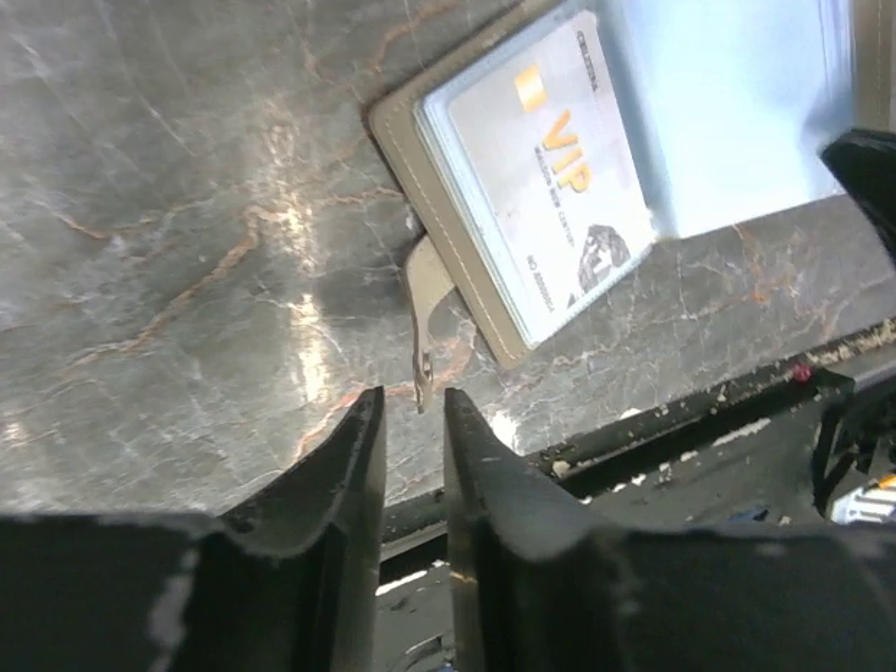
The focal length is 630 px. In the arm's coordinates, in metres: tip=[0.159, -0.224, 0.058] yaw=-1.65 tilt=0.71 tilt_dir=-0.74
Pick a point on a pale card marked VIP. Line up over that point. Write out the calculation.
Pale card marked VIP: pixel (553, 169)
Spot straight below the gripper: (336, 339)
Offset right in the picture ~ 0.069 m
Offset up in the picture ~ 0.050 m
Picture right, in the arm's axes = (cos(yaw), sin(yaw)) = (cos(-1.65), sin(-1.65)) = (-0.079, -0.997)
Picture up, in the arm's axes = (-sin(yaw), cos(yaw)) = (0.997, -0.079)
Move = offset right * picture right + offset up * picture up = 0.069 * (-0.079, -0.997) + 0.050 * (0.997, -0.079) = (0.044, -0.073) m
New position = tip + move = (0.159, -0.224) + (0.044, -0.073) = (0.203, -0.297) m
Distance to move = sqrt(0.044**2 + (-0.073)**2) = 0.085 m
Already lined up (within 0.02 m)? 0.085 >= 0.02, so no
